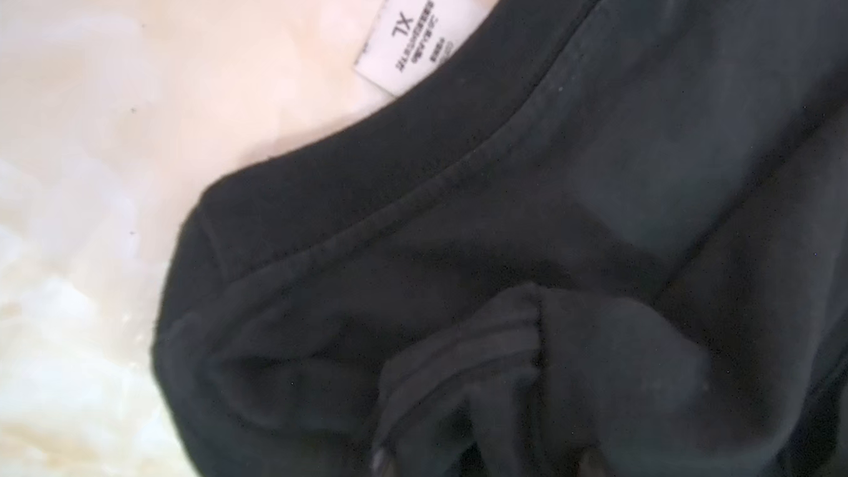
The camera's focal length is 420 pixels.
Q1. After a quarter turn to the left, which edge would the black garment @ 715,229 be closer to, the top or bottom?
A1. top

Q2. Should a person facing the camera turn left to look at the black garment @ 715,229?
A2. yes

